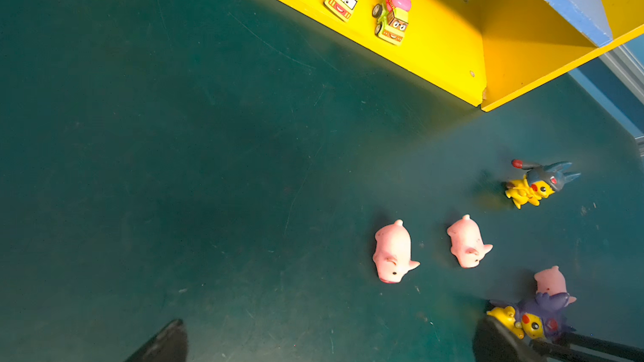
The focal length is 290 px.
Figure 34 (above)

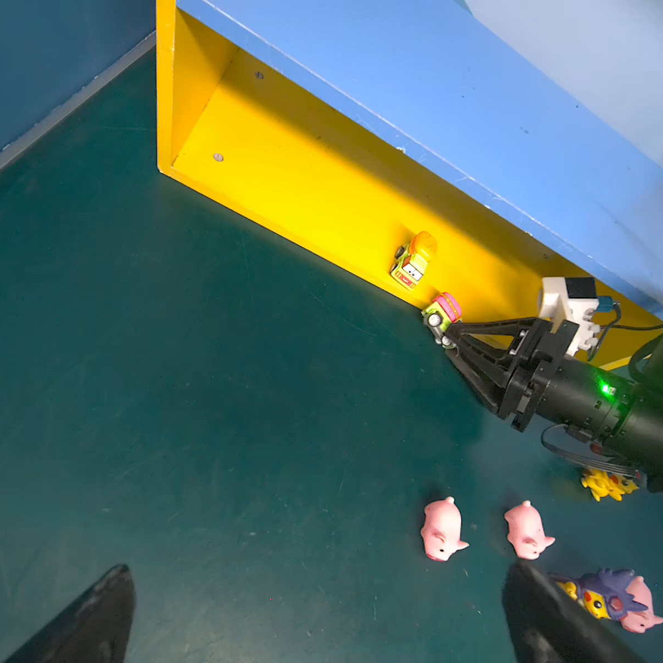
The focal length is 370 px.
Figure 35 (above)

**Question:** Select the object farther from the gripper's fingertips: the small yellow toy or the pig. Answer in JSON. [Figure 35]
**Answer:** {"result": "small yellow toy"}

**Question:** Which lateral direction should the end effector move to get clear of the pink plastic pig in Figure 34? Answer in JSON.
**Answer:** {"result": "left"}

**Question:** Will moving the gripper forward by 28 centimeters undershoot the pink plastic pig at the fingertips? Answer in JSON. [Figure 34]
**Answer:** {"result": false}

